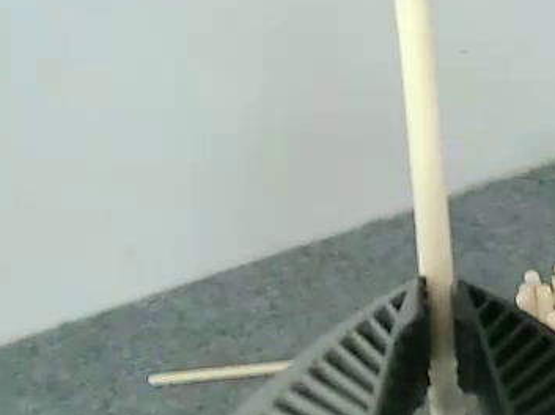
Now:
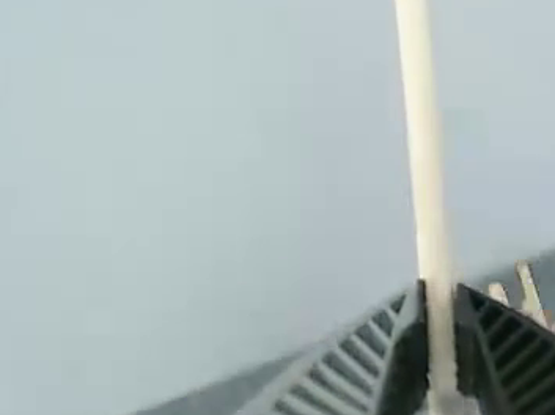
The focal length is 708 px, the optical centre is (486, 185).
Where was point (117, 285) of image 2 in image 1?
[161, 168]
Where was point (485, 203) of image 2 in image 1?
[540, 98]
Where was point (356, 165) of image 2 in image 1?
hidden
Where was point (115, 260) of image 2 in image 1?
[158, 144]
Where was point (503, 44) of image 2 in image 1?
out of view
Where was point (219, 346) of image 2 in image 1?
[262, 226]
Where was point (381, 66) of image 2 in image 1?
out of view
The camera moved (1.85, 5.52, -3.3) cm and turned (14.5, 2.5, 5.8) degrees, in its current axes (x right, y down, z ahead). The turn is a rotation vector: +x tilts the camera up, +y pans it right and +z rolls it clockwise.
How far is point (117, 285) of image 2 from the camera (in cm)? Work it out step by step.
In image 1: (161, 168)
Lens distortion: small
Without the rotation = (161, 168) rotated by (-14.5, -2.5, -5.8) degrees = (121, 388)
Parallax in y = 388 - 285 = 103 px
Pixels from centre = 388 - 185 = 203 px
Depth = (focal length * move down - pixels from centre * move ahead) / parallax = (708 * 5.52 - 203 * (-3.3)) / 103 = (3908.16 - (-669.9)) / 103 = 4578.06 / 103 = 44.4 cm
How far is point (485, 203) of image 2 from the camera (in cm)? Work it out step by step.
In image 1: (540, 98)
Lens distortion: small
Without the rotation = (540, 98) rotated by (-14.5, -2.5, -5.8) degrees = (509, 274)
Parallax in y = 274 - 203 = 71 px
Pixels from centre = 274 - 185 = 89 px
Depth = (focal length * move down - pixels from centre * move ahead) / parallax = (708 * 5.52 - 89 * (-3.3)) / 71 = (3908.16 - (-293.7)) / 71 = 4201.86 / 71 = 59.2 cm
